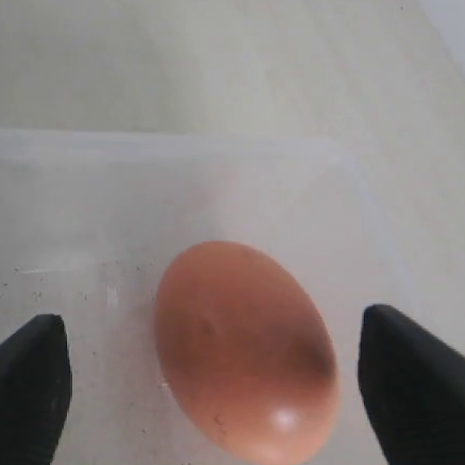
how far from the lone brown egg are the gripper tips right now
0.8 cm
